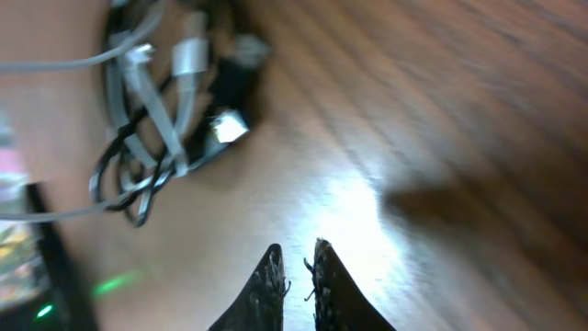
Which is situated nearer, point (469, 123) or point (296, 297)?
point (469, 123)

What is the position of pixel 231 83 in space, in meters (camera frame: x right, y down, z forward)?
(-0.029, -0.039, 0.142)

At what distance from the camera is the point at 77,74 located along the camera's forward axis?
263 millimetres

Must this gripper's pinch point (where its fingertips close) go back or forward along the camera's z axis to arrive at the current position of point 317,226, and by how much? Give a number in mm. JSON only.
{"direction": "forward", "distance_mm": 33}

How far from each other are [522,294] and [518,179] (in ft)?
0.112

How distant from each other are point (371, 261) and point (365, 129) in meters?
0.051

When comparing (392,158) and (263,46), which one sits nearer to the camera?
(392,158)

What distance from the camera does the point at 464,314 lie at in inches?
3.81

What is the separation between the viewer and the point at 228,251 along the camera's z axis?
168mm

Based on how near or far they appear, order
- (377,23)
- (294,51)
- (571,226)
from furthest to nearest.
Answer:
(294,51) → (377,23) → (571,226)

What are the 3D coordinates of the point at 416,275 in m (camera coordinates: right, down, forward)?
(0.044, 0.039, 0.104)

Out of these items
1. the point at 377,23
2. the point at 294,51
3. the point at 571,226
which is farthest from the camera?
the point at 294,51

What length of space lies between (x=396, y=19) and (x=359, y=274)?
9.4cm

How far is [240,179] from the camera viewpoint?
15.3cm

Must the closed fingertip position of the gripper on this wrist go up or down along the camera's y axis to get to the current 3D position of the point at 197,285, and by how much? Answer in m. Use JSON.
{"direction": "down", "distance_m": 0.044}

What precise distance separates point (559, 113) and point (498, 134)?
14mm

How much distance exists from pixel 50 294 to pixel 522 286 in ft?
1.560

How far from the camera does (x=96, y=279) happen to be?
312 mm

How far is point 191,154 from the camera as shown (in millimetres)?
160

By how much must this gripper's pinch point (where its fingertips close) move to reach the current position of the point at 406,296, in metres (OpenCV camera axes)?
(0.042, 0.013, 0.013)

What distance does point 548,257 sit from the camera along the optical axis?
0.267 ft

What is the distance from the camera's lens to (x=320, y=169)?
12.3 cm

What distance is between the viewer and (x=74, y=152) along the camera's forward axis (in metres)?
0.296

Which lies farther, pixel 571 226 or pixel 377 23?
pixel 377 23

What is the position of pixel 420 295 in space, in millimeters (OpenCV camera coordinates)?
(46, 47, 105)

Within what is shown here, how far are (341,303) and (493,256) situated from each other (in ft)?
0.188

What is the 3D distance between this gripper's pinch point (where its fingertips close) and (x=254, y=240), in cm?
6.1
